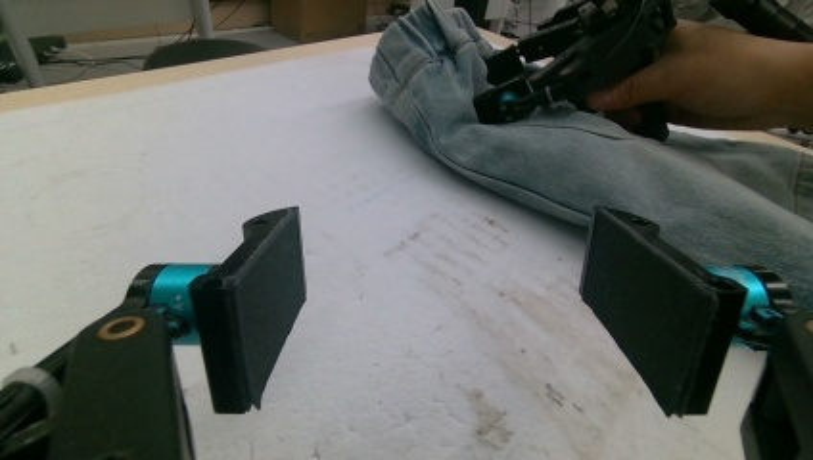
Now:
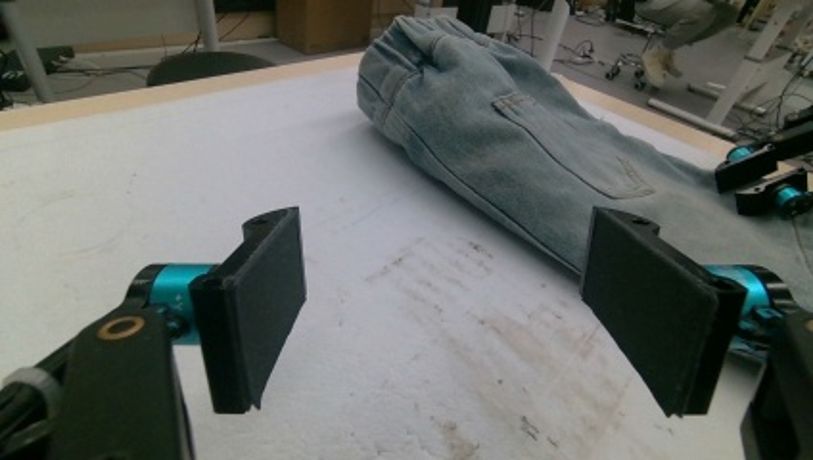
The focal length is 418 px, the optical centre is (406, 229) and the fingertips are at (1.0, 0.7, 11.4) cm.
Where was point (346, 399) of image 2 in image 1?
[371, 369]
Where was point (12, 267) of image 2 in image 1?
[28, 244]
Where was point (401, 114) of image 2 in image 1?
[413, 97]
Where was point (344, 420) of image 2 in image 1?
[370, 389]
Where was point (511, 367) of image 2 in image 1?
[532, 336]
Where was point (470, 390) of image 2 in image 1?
[494, 359]
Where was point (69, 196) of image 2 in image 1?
[80, 175]
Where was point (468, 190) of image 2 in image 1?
[476, 175]
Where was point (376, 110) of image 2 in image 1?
[389, 88]
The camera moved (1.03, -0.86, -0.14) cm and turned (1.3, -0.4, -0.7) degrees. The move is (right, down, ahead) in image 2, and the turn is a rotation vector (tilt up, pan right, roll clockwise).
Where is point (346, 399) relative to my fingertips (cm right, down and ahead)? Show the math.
In image 1: (371, 369)
Lens distortion: small
Corrected for the turn = (371, 369) rotated by (-1.3, 0.4, 0.7) degrees = (372, 379)
Shift in x = 372 − 346 = 26 px
Pixels from centre = 372 − 406 = -34 px
Depth = (focal length × move right − pixels from centre × move ahead) ÷ shift = (418 × 1.03 − (-34) × (-0.14)) ÷ 26 = (430.54 − 4.76) ÷ 26 = 425.78 ÷ 26 = 16.4 cm
Right of the camera = (x − centre x) × depth ÷ focal length = (346 − 406) × 16.4 ÷ 418 = -2.4 cm
Down from the camera = (y − centre y) × depth ÷ focal length = (399 − 229) × 16.4 ÷ 418 = 6.7 cm
Offset = (right, down, depth) − fingertips = (-2.4, 6.7, 16.4) − (1.0, 0.7, 11.4) = (-3.4, 6.0, 5.0) cm
Would the fingertips close on that exact spot? no
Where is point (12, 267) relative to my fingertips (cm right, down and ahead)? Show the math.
In image 1: (28, 244)
Lens distortion: small
Corrected for the turn = (28, 244) rotated by (-1.3, 0.4, 0.7) degrees = (33, 249)
Shift in x = 33 − 12 = 21 px
Pixels from centre = 33 − 406 = -373 px
Depth = (focal length × move right − pixels from centre × move ahead) ÷ shift = (418 × 1.03 − (-373) × (-0.14)) ÷ 21 = (430.54 − 52.22) ÷ 21 = 378.32 ÷ 21 = 18.0 cm
Right of the camera ≈ -17.2 cm
Down from the camera ≈ 1.7 cm
Offset = (right, down, depth) − fingertips = (-17.2, 1.7, 18.0) − (1.0, 0.7, 11.4) = (-18.2, 1.0, 6.6) cm
Would the fingertips close on that exact spot? no
